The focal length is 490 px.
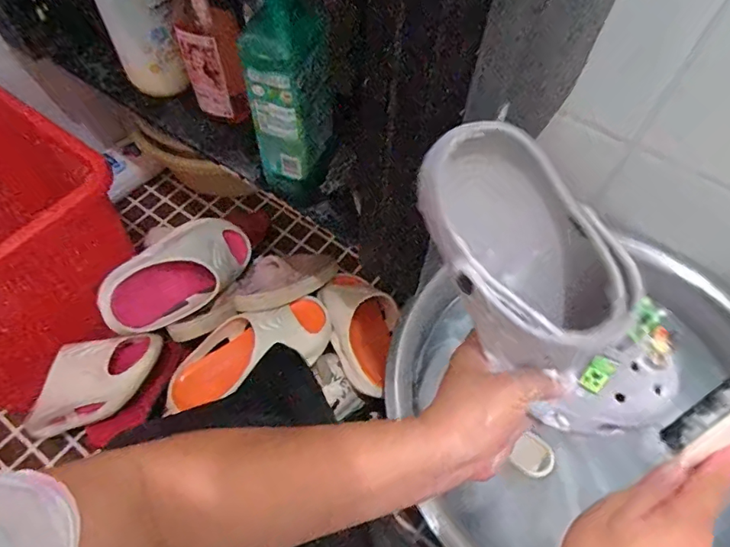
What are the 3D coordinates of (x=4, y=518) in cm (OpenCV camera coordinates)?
(-17.3, 11.7, 23.5)

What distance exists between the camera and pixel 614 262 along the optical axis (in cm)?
29.7

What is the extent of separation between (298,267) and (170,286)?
22.5 cm

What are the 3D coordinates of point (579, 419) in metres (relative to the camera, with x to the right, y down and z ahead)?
(0.149, 0.101, 0.340)

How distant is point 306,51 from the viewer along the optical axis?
1.537ft

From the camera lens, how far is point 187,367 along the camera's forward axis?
0.758 m

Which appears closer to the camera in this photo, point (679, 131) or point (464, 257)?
point (464, 257)

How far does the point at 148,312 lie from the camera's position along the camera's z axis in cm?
75.1

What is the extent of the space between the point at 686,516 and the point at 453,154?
0.810 ft

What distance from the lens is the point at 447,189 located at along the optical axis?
315 millimetres

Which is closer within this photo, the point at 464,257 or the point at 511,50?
the point at 464,257

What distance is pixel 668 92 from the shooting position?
26.34 inches

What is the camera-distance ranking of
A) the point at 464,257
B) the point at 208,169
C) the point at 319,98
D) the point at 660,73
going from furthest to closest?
the point at 208,169, the point at 660,73, the point at 319,98, the point at 464,257

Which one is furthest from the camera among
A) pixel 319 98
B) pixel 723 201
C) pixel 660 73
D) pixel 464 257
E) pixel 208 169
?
pixel 208 169

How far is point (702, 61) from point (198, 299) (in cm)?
78.1

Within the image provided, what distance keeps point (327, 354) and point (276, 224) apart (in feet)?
1.124

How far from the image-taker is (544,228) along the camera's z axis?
0.336 metres

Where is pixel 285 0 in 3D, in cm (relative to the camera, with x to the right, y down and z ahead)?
(-7.2, -24.5, 44.0)

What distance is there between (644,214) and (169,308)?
0.776 m

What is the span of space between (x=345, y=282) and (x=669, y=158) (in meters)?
0.551

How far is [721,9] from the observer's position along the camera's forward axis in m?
0.581

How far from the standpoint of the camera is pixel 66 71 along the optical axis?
0.734 m

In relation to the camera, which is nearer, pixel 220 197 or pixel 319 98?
pixel 319 98
